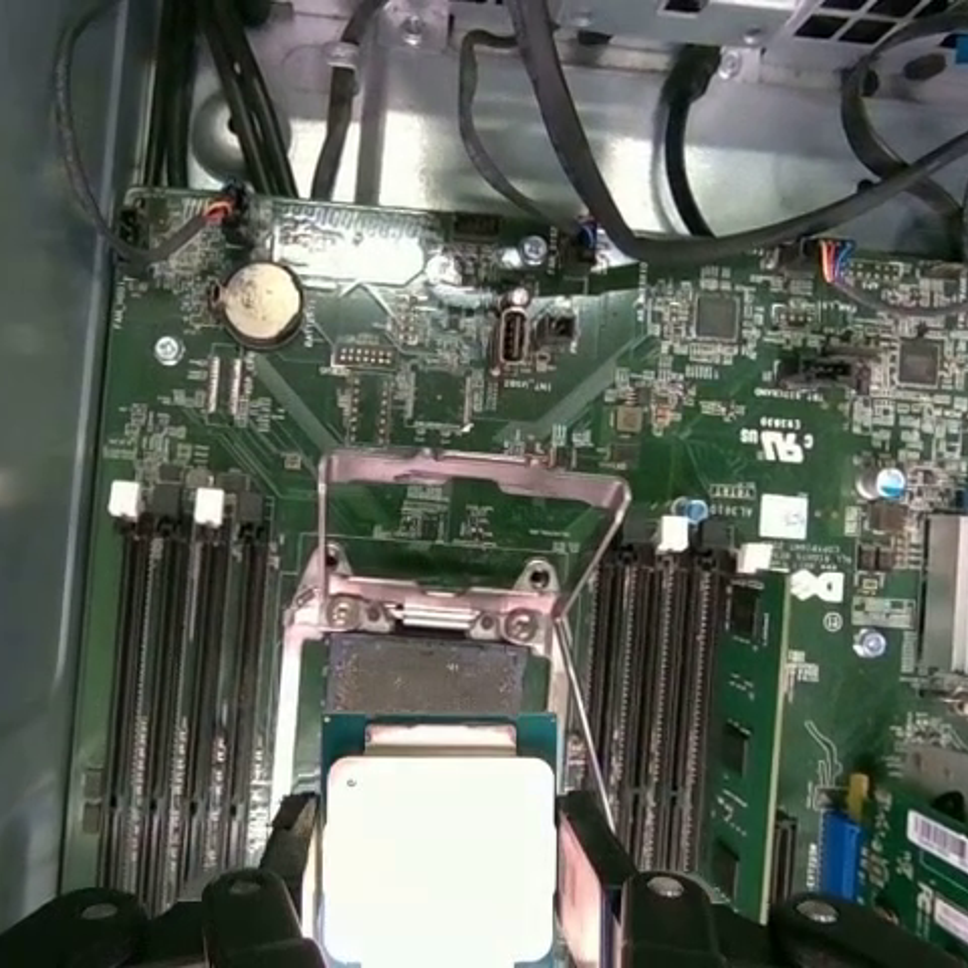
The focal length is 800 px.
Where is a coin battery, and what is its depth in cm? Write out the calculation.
Pixel: (259, 303)
Edge pixels: (232, 333), (294, 272)
Size in pixels = sqrt((294 - 232)^2 + (333 - 272)^2) = 87 px
Actual size: about 2.3 cm
Depth = focal length * actual size / size in pixels = 800 * 2.3 / 87 = 21.1 cm
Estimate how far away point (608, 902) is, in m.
0.112
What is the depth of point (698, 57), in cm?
22.5
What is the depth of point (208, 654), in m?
0.208
